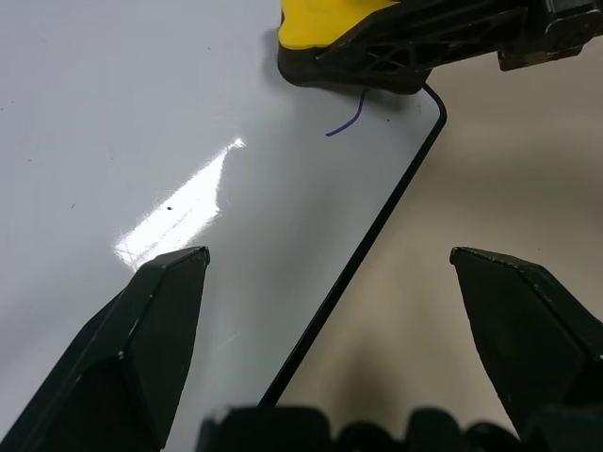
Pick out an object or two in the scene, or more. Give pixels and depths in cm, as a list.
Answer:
- near-edge trace [355, 117]: 17.1 cm

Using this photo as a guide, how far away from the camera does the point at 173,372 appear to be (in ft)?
0.245

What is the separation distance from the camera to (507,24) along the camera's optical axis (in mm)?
116

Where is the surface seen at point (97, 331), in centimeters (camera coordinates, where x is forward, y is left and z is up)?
(6.3, 3.5, -1.8)

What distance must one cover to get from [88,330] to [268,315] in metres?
0.066

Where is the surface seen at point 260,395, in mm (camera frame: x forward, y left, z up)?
(113, 13, -52)

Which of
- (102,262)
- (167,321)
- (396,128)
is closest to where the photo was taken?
(167,321)

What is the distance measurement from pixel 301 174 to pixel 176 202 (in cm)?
5.0

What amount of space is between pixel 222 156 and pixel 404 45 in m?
0.076

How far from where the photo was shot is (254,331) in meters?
0.120

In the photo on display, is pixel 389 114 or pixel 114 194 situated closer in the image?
pixel 114 194

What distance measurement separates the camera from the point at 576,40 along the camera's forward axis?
11.5 centimetres

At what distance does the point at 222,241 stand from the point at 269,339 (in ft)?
0.121

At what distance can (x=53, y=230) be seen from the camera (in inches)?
4.42

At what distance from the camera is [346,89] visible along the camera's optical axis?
0.570 ft

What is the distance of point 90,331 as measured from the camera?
0.063 metres

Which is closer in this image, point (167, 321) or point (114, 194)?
point (167, 321)

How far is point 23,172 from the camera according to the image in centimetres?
11.5
